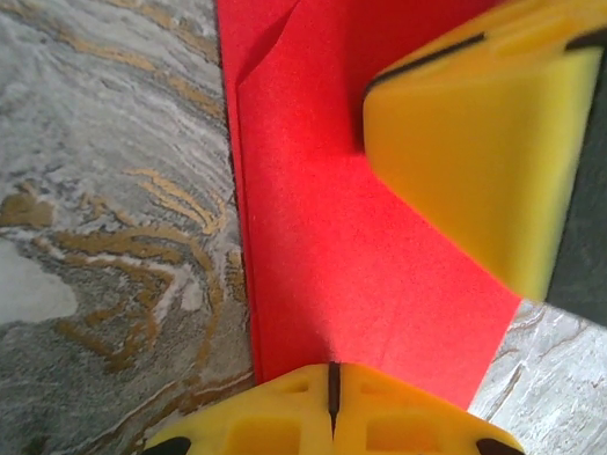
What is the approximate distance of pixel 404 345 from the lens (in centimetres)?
10.7

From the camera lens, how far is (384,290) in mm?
97

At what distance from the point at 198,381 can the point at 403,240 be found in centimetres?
5.0

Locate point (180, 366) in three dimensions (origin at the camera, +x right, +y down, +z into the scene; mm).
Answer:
(-20, 22, 74)

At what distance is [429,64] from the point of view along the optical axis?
2.83 inches

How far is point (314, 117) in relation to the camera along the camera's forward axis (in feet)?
0.252

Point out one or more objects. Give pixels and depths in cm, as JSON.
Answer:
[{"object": "paper", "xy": [344, 232], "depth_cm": 8.7}]

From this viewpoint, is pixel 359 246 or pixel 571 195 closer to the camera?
pixel 571 195

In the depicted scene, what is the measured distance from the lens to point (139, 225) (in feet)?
0.215

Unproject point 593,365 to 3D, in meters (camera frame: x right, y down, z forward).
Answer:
(0.128, 0.061, 0.194)

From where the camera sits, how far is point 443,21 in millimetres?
90

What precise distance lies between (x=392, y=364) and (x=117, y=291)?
0.217ft

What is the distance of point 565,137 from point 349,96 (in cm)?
3.9

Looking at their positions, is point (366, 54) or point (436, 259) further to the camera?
point (436, 259)

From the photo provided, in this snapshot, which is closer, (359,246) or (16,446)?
(16,446)

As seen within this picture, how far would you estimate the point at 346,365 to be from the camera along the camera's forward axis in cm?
8.8

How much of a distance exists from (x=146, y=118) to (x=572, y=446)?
0.756 feet

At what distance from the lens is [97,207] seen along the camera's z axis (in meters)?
0.062
